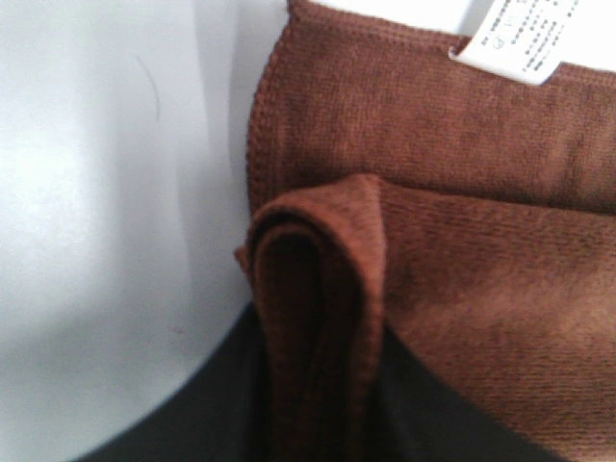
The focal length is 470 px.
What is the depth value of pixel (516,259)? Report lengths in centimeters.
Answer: 12.6 cm
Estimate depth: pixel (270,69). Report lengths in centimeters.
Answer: 11.4 cm
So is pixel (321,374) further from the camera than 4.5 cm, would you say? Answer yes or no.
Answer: yes
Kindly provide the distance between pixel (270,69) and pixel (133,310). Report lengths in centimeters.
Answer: 6.6 cm
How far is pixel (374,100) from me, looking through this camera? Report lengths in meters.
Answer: 0.123 m
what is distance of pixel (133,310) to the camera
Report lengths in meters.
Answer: 0.113 m
